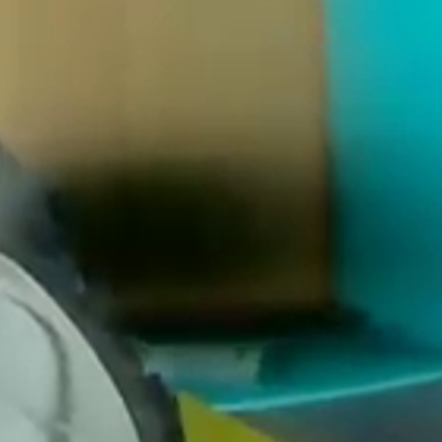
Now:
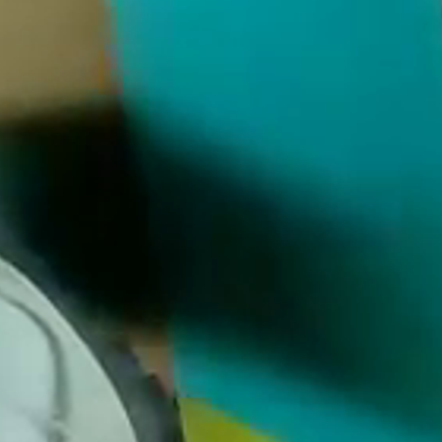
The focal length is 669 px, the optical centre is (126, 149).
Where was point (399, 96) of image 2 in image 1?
out of view
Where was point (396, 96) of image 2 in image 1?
out of view
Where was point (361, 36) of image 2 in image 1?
out of view
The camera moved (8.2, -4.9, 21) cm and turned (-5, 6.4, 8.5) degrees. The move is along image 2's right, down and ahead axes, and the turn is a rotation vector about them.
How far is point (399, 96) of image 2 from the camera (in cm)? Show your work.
Match in image 1: out of view, so can't triangulate
Estimated depth ≈ 11.1 cm
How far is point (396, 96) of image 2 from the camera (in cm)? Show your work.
Match in image 1: out of view, so can't triangulate
Estimated depth ≈ 11.1 cm
